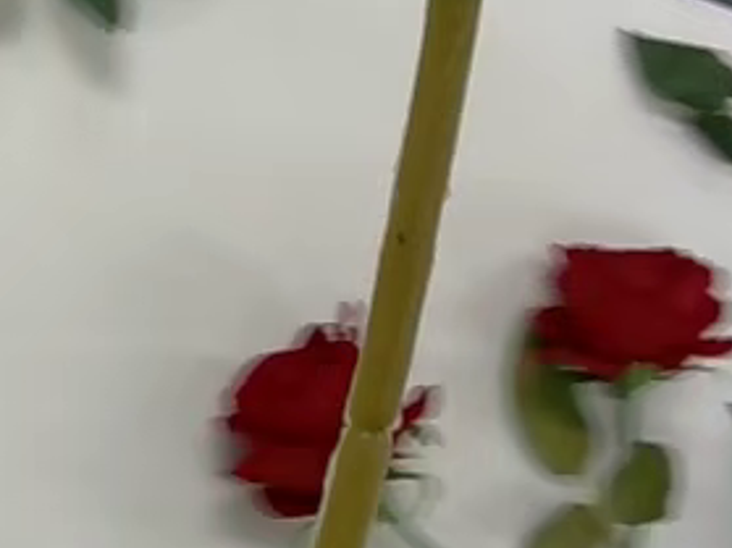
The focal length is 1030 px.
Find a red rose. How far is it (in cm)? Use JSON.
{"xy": [610, 315], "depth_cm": 46.3}
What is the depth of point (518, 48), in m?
0.585
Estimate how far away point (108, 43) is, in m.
0.503
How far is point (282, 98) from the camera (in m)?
0.522
